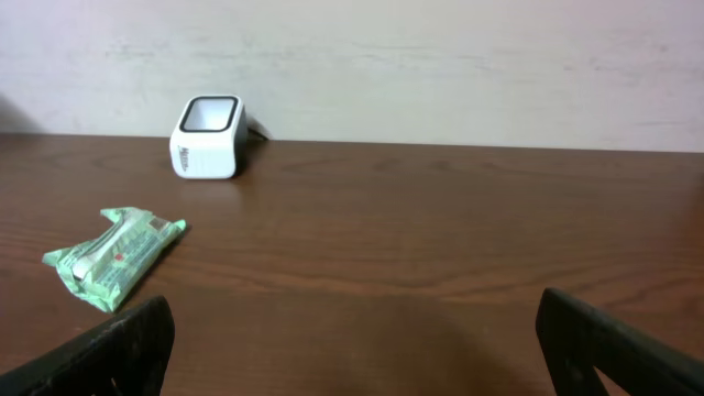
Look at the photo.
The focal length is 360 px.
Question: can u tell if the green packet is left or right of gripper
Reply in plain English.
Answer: It's left for the green packet.

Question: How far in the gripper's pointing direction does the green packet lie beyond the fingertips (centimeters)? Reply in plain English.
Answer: It's 17.2 centimetres.

